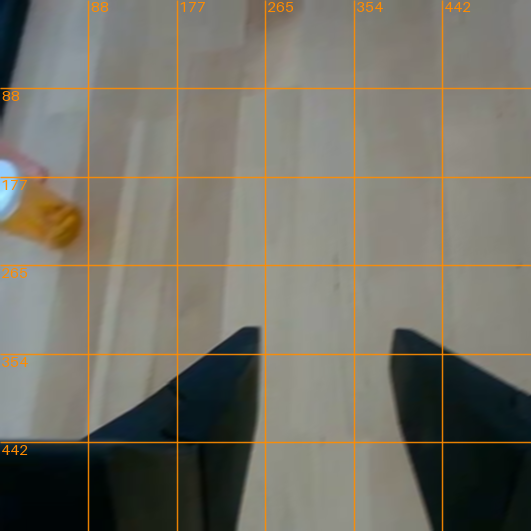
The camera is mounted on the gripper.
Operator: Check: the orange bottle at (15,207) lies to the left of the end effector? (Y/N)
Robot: Y
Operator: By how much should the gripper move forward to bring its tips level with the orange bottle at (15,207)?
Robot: roughly 21.0 centimeters
